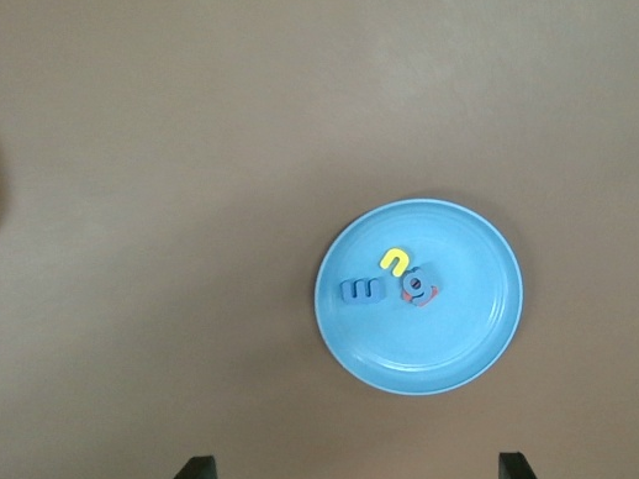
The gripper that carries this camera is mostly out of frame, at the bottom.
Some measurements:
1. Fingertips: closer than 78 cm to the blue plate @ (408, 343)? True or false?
True.
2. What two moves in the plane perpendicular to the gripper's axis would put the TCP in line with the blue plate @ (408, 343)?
Right 3.2 cm, down 3.6 cm.
